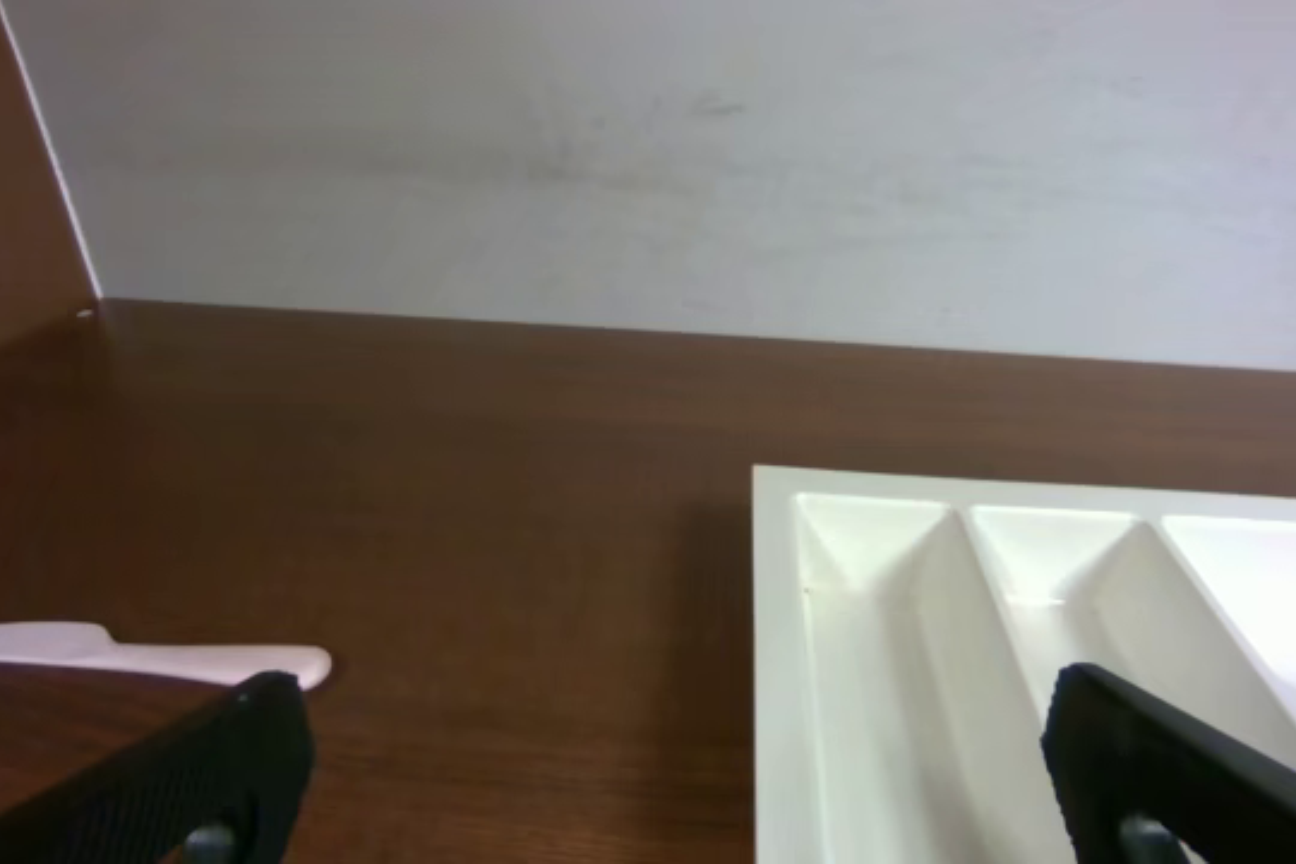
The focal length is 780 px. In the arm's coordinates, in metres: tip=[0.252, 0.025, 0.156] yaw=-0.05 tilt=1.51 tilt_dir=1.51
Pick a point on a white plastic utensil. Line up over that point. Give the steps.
White plastic utensil: pixel (44, 644)
Going straight down, the gripper lands: below the image
Gap right in the image ≈ -0.260 m
Gap up in the image ≈ 0.169 m
Image right, in the arm's axes = (cos(yaw), sin(yaw)) = (cos(-0.05), sin(-0.05)) = (0.999, -0.050)
Image up, in the arm's axes = (-sin(yaw), cos(yaw)) = (0.050, 0.999)
Move = gap right × image right + gap up × image up = -0.260 × (0.999, -0.050) + 0.169 × (0.050, 0.999) = (-0.251, 0.182) m
Target = tip + move = (0.252, 0.025) + (-0.251, 0.182) = (0.001, 0.207) m
Distance to move = √((-0.251)² + 0.182²) = 0.310 m
Lined up to begin with (within 0.02 m)? 0.310 ≥ 0.02, so no
